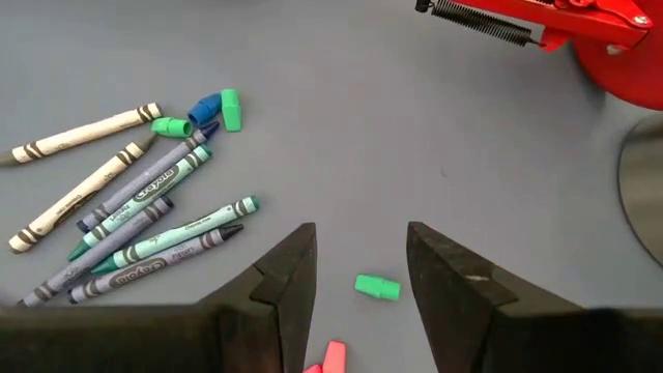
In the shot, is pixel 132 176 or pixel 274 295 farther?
pixel 132 176

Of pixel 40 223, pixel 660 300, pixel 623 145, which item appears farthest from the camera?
pixel 623 145

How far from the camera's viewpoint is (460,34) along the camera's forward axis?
24.2 centimetres

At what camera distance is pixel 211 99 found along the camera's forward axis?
0.656 feet

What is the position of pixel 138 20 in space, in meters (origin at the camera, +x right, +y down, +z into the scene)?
(-0.122, -0.106, 0.215)

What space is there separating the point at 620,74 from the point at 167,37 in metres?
0.29

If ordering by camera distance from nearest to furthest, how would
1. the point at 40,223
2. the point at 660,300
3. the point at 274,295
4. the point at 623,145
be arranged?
the point at 274,295
the point at 40,223
the point at 660,300
the point at 623,145

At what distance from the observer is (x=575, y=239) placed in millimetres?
213

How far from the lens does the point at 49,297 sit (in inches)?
6.56

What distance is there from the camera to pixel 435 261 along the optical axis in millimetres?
82

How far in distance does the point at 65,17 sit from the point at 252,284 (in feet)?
0.79

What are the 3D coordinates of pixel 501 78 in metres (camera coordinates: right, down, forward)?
(0.123, -0.075, 0.237)

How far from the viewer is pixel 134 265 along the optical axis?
17.5 centimetres

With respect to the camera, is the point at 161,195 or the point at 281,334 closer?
the point at 281,334

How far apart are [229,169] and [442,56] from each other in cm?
16.4

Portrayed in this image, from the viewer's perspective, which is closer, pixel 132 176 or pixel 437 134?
pixel 132 176

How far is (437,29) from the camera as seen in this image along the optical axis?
0.24m

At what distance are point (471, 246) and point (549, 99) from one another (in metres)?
0.12

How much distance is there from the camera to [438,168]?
21.4cm

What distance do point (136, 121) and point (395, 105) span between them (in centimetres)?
15.8

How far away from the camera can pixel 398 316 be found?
189 millimetres

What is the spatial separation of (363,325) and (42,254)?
174 millimetres

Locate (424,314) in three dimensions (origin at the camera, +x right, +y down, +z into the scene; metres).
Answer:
(0.027, 0.036, 0.093)
